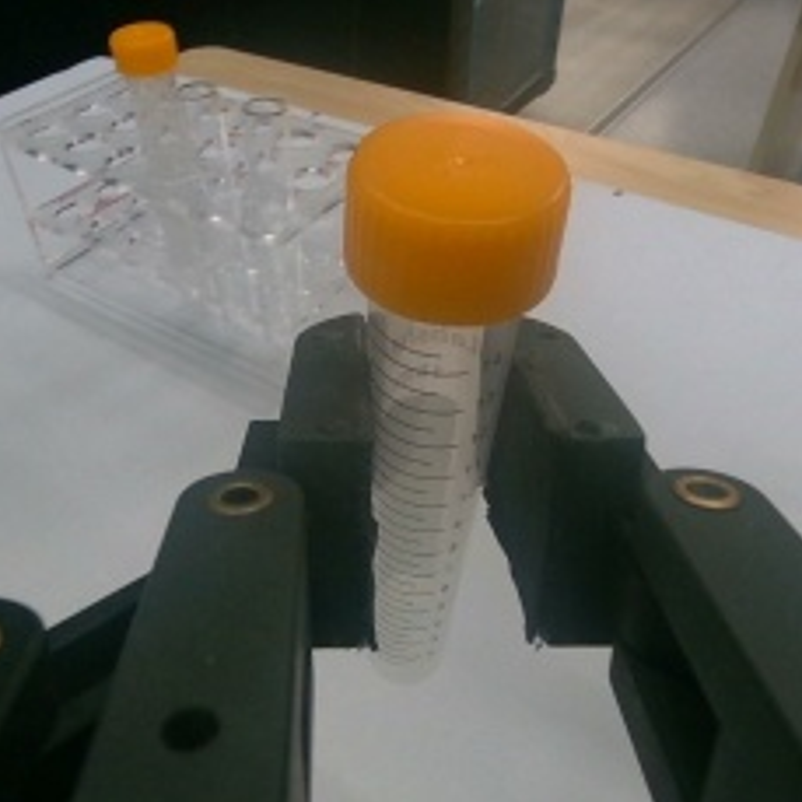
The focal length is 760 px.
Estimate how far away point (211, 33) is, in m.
1.242
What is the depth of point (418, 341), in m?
0.075
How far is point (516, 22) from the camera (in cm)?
170.7
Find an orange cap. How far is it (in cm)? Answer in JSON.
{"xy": [460, 180], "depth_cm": 6.5}
